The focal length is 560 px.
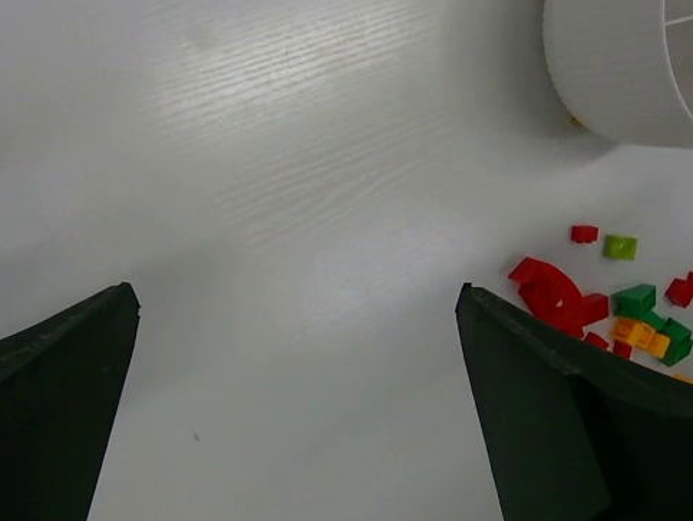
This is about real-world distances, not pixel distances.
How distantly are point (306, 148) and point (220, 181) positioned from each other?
0.05 meters

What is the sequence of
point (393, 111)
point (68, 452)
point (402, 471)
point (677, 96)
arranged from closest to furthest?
point (68, 452)
point (677, 96)
point (393, 111)
point (402, 471)

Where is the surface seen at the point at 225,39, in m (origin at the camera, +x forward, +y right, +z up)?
(0.265, -0.059, 0.107)

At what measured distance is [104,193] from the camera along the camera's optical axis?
0.26 metres

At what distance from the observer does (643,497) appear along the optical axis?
0.07 metres

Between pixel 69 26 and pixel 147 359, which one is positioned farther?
pixel 147 359

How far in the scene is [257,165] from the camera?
0.935 feet

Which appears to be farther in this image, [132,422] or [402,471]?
[402,471]

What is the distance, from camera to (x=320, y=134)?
295 mm

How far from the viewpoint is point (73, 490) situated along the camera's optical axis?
4.40 inches

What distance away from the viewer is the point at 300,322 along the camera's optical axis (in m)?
0.31

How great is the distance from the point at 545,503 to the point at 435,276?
25.0cm

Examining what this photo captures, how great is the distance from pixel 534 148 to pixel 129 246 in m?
0.25

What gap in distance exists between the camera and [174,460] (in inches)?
11.80

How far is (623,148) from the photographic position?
389 mm

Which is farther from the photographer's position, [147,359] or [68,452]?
[147,359]

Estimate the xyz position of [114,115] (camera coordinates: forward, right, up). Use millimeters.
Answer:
(251, -108, 67)

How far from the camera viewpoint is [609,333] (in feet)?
1.38

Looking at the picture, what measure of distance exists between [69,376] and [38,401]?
0.039 feet

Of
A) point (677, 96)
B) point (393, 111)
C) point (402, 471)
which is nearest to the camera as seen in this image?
point (677, 96)

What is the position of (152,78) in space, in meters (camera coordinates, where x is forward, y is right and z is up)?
(0.255, -0.091, 0.086)

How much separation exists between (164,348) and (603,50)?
0.27 m

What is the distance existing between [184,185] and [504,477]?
206 mm
